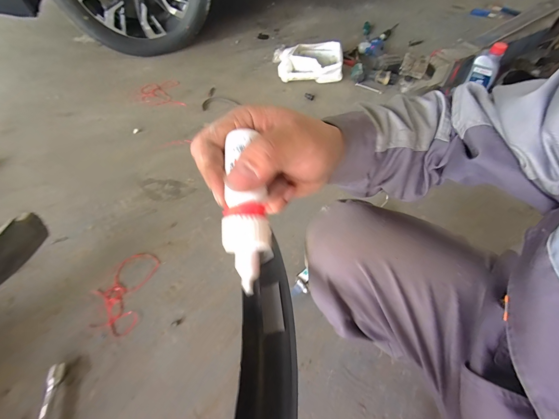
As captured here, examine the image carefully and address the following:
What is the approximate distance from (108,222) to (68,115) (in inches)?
24.62

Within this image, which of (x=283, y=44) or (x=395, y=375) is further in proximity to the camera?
(x=283, y=44)

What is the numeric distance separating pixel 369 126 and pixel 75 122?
4.155 feet

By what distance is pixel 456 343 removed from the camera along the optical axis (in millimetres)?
304

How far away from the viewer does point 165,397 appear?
0.571m

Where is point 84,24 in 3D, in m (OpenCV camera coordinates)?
(-0.865, -0.822, 1.147)

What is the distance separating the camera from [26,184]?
0.877 meters

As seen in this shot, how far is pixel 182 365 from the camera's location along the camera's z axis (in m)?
0.607

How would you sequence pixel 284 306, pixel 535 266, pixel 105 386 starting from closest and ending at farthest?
1. pixel 535 266
2. pixel 284 306
3. pixel 105 386

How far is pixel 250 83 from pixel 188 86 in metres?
0.287

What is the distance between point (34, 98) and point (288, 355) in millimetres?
1591

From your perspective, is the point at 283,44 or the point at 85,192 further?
the point at 283,44

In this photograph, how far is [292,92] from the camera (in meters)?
1.155

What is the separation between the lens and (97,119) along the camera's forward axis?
3.496 feet

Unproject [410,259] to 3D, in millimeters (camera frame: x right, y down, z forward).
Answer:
(152, 58, 300)

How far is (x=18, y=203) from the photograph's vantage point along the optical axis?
32.75 inches

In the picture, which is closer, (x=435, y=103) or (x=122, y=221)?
(x=435, y=103)

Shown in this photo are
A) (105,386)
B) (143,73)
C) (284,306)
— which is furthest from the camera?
(143,73)

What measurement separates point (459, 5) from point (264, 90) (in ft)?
5.558

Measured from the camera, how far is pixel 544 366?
17.2 centimetres

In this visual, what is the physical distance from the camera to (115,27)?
120.7cm

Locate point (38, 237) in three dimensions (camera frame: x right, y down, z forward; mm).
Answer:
(-562, 65, 603)

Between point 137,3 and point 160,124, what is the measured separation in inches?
24.91
